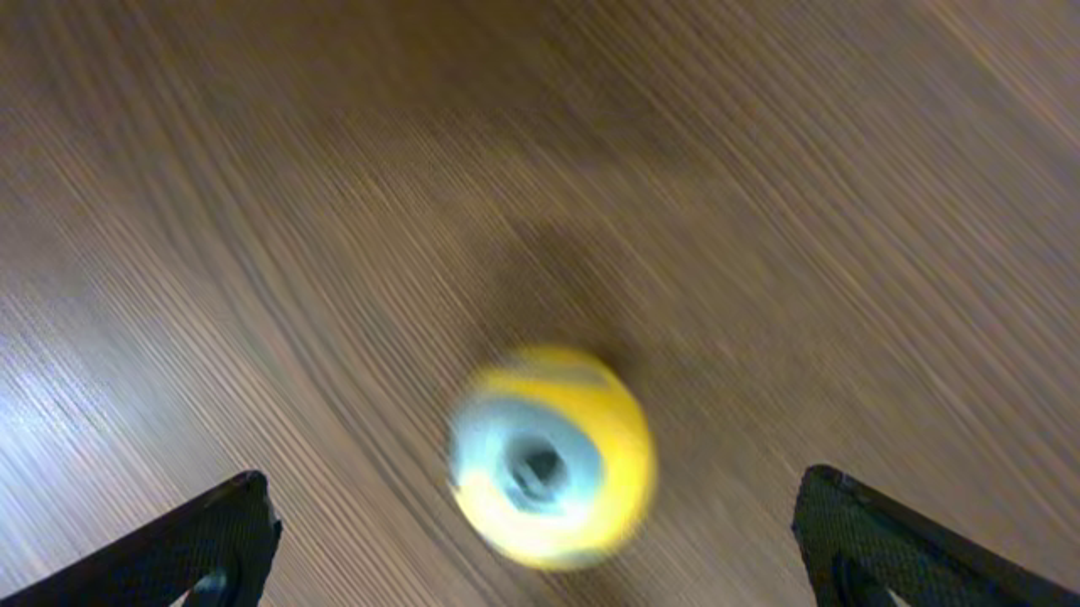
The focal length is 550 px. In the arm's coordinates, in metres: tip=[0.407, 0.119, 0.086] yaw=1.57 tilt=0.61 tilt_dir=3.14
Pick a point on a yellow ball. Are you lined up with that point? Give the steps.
Yellow ball: at (552, 454)
Where the gripper would land if lowered straight down: (538, 464)
Gap right in the picture ≈ 0.003 m
Gap up in the picture ≈ 0.003 m
Picture right, in the arm's axes = (cos(yaw), sin(yaw)) = (cos(1.57), sin(1.57)) = (0.001, 1.000)
Picture up, in the arm's axes = (-sin(yaw), cos(yaw)) = (-1.000, 0.001)
Move = gap right × picture right + gap up × picture up = 0.003 × (0.001, 1.000) + 0.003 × (-1.000, 0.001) = (-0.003, 0.003) m
New position = tip + move = (0.407, 0.119) + (-0.003, 0.003) = (0.404, 0.122) m
Distance to move = √((-0.003)² + 0.003²) = 0.004 m
Lined up (within 0.02 m)? 0.004 < 0.02, so yes
